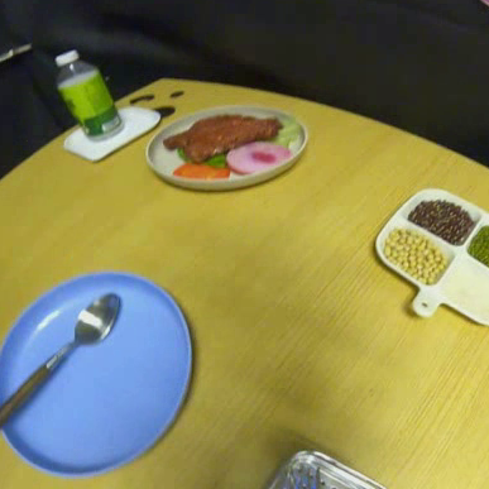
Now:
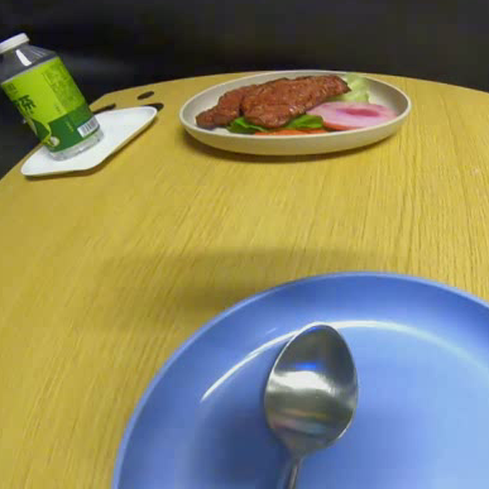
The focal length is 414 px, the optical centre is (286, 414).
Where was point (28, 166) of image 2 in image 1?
[69, 138]
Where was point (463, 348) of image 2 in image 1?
[162, 325]
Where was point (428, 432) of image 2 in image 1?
[121, 357]
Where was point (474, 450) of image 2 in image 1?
[134, 371]
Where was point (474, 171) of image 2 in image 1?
[300, 219]
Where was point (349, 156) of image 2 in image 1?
[222, 193]
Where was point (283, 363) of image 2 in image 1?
[90, 305]
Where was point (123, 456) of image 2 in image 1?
[13, 328]
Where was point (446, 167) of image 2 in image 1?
[281, 213]
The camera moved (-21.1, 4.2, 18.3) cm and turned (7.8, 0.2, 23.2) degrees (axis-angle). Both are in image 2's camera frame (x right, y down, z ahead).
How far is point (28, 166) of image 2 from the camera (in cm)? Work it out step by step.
In image 1: (69, 138)
Lens distortion: too large to triangulate
Estimated depth ≈ 28.9 cm
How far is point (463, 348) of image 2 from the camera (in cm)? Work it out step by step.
In image 1: (162, 325)
Lens distortion: too large to triangulate
Estimated depth ≈ 17.6 cm
